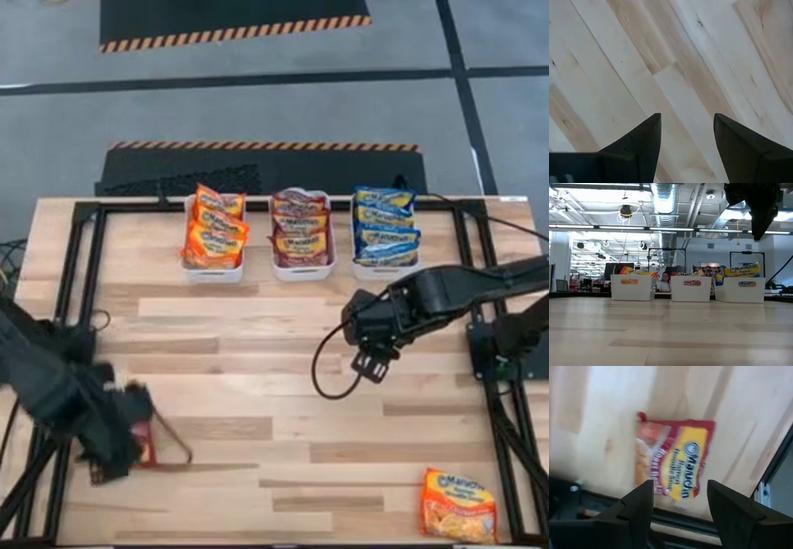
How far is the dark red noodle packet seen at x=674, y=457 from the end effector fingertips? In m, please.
About 0.125 meters
